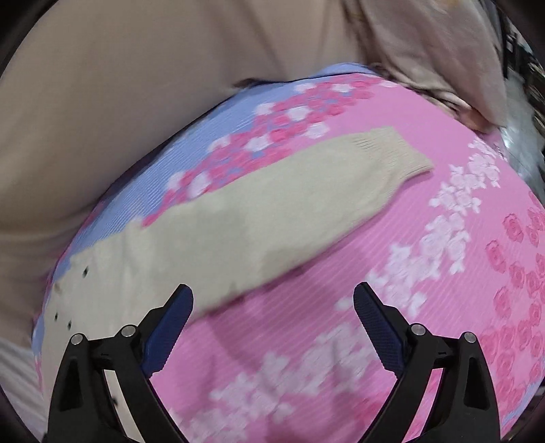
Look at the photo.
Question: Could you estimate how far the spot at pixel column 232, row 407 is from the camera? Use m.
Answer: Estimated at 0.121 metres.

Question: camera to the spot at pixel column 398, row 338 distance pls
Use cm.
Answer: About 6.4 centimetres from the camera.

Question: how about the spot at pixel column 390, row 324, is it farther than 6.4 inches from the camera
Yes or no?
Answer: no

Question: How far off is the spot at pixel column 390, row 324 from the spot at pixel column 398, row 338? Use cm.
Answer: Best guess: 0.9 centimetres.

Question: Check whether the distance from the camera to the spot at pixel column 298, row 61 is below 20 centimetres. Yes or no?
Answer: no

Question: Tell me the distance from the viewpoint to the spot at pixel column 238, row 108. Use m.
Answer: I'd estimate 0.363 metres.

